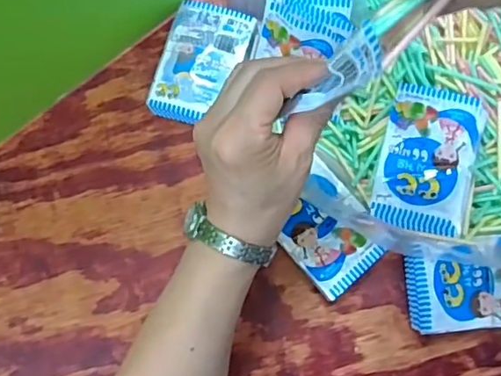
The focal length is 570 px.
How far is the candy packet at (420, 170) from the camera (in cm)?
45.0
